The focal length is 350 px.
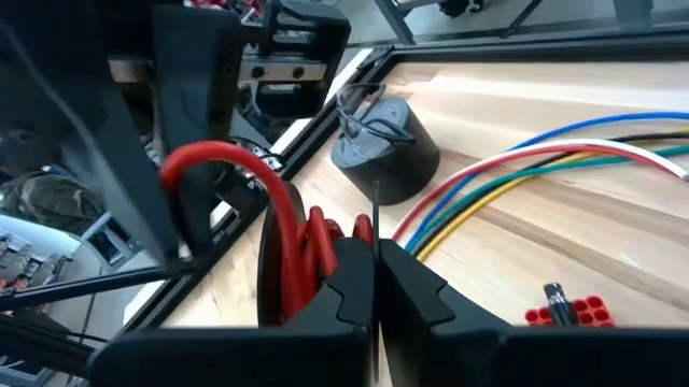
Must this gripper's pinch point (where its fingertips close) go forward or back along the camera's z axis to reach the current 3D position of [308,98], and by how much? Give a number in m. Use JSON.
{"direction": "forward", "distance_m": 0.074}

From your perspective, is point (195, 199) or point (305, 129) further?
point (305, 129)

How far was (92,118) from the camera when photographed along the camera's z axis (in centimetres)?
9.1

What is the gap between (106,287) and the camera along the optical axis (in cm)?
53.0

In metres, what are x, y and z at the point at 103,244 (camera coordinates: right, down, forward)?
(-1.434, 0.323, 2.074)

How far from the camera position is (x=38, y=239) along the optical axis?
13.169 feet

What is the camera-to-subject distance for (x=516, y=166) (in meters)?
0.33

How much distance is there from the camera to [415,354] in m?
0.07

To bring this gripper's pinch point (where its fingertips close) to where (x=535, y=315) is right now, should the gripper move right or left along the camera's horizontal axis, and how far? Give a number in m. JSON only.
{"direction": "right", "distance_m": 0.115}

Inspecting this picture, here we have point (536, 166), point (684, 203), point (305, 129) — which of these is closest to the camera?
point (684, 203)

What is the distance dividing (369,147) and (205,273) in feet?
1.30

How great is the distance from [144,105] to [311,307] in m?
0.12

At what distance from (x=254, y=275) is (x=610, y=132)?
441mm

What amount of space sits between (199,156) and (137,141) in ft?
0.05

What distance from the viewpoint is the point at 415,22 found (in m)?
2.71

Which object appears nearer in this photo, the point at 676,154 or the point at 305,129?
the point at 676,154

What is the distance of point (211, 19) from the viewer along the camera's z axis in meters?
0.11

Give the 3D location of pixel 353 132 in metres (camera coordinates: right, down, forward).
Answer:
(0.011, -0.063, 0.381)

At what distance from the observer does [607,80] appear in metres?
0.32

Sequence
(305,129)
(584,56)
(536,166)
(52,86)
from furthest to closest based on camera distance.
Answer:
(305,129) → (584,56) → (536,166) → (52,86)

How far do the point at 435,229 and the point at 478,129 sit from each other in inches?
5.31

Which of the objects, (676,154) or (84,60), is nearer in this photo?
(84,60)

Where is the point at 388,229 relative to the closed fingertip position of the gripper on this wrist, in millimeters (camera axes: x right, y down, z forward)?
(39, 24, 275)

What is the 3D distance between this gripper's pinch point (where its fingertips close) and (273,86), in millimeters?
106

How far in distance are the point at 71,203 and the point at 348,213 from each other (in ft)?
7.48

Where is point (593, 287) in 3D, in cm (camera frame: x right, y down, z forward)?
(16.6, 6.4, 22.9)

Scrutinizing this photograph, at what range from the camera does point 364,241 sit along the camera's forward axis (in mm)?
100
